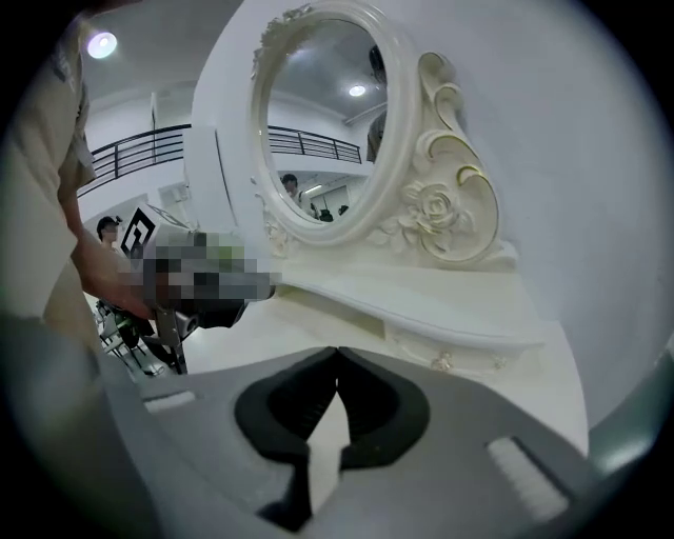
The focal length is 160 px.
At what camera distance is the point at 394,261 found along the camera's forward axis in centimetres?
29.5

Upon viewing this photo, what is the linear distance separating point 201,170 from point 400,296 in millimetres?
1385

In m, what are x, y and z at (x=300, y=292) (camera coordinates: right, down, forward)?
(-0.121, 0.080, 0.505)

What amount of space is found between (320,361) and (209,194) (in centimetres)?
130.1

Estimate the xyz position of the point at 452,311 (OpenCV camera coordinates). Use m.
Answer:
(0.125, 0.048, 0.149)

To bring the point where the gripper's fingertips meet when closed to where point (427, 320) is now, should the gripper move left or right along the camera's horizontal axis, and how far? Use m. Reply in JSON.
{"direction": "right", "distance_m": 0.098}

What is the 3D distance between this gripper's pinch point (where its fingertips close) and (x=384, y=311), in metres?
0.097

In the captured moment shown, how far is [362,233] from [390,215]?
6.6 centimetres

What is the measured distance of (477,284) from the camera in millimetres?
175

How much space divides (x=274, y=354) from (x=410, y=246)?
318 mm

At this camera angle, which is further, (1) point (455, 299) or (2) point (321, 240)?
(2) point (321, 240)

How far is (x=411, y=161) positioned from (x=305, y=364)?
0.274 metres

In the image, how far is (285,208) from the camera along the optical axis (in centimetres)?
46.8

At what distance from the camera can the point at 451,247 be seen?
0.709 feet

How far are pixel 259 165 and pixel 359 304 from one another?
22.01 inches

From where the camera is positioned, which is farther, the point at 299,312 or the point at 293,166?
the point at 293,166

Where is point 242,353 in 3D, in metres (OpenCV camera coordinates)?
(-0.200, 0.179, 0.281)

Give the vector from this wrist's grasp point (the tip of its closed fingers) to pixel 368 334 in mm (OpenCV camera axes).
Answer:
(62, 69, 170)

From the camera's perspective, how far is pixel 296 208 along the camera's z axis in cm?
47.6

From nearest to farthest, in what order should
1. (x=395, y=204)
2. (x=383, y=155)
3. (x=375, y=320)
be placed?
(x=383, y=155) < (x=395, y=204) < (x=375, y=320)

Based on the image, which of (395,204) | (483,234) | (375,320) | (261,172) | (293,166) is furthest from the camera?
(293,166)

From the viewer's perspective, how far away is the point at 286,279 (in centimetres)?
37.1

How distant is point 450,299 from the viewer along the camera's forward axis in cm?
16.8

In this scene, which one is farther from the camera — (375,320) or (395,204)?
(375,320)

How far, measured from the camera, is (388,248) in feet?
0.964

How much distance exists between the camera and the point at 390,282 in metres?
0.244

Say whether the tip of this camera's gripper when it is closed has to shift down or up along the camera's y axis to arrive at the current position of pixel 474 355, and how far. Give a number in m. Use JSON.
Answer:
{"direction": "down", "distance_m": 0.039}
